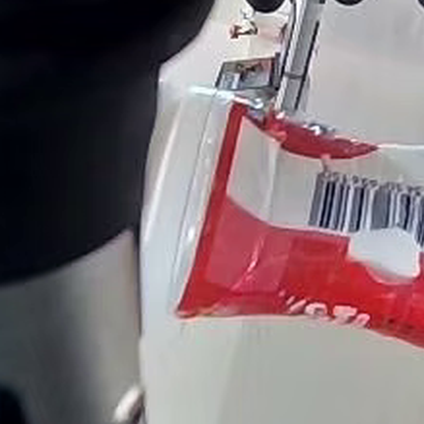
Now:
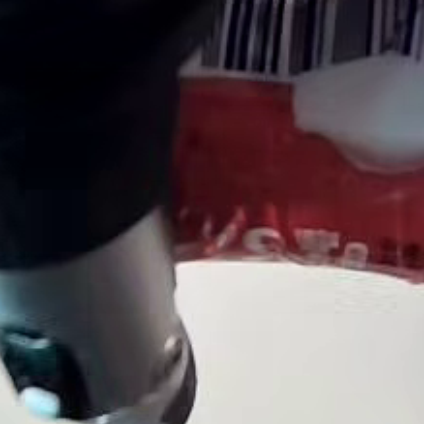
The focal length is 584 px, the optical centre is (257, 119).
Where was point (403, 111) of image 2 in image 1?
moved
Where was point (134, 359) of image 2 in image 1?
on the gripper
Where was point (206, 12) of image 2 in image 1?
on the gripper
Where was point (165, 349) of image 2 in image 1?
on the gripper
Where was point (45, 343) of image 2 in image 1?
on the gripper
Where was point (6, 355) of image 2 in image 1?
on the gripper
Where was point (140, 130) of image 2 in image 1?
on the gripper
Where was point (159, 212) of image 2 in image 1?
on the gripper
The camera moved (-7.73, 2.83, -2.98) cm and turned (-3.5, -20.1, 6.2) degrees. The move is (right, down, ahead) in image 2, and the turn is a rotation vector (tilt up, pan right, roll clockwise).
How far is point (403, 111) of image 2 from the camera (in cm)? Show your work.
Same point in image 1: it moved, so can't triangulate
Depth by eye ~ 8.8 cm
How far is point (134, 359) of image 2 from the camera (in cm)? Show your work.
Same point in image 1: it moves with the camera, so can't triangulate
Depth by eye ~ 7.9 cm
